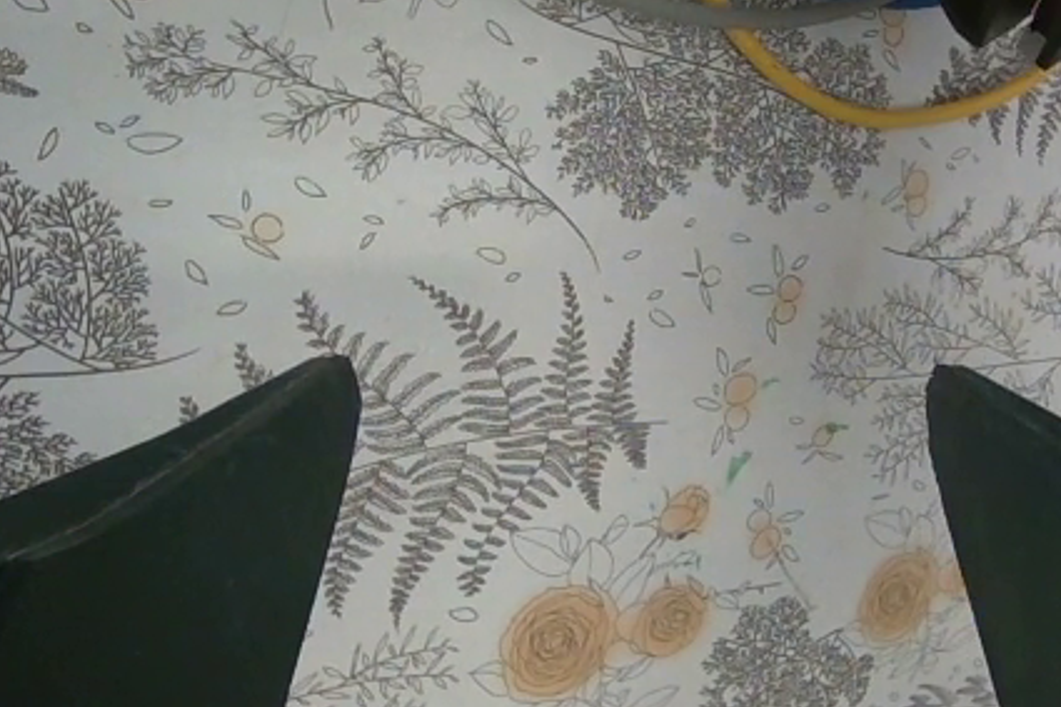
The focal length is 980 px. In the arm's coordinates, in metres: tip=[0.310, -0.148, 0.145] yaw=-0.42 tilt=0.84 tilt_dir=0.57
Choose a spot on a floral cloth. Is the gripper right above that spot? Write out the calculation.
Floral cloth: at (203, 131)
Where the gripper would land: (393, 248)
Gap right in the image ~ -0.044 m
Gap up in the image ~ 0.032 m
Image right, in the arm's axes = (cos(yaw), sin(yaw)) = (cos(-0.42), sin(-0.42)) = (0.913, -0.408)
Image up, in the arm's axes = (-sin(yaw), cos(yaw)) = (0.408, 0.913)
Move = gap right * image right + gap up * image up = -0.044 * (0.913, -0.408) + 0.032 * (0.408, 0.913) = (-0.027, 0.047) m
Goal = tip + move = (0.310, -0.148) + (-0.027, 0.047) = (0.283, -0.101) m
Distance to move = sqrt((-0.027)**2 + 0.047**2) = 0.054 m
Lined up (within 0.02 m)? 0.054 >= 0.02, so no
